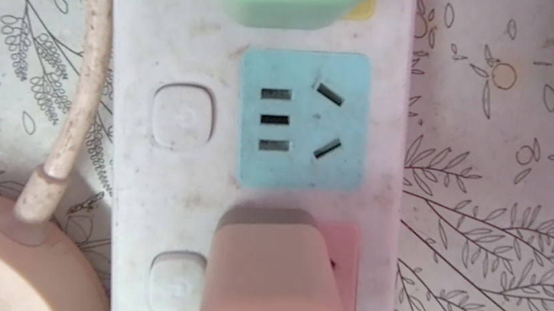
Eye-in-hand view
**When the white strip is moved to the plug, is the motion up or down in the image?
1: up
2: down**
2

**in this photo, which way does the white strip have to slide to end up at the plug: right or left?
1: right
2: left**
2

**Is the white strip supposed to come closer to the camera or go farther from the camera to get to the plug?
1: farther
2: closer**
2

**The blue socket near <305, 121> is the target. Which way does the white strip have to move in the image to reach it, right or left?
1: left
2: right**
1

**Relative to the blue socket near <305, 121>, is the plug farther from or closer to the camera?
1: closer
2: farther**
1

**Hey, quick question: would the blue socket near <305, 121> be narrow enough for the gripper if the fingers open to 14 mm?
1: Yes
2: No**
2

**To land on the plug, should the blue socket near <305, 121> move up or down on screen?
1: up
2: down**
2

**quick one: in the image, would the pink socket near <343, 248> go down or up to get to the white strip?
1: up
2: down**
1

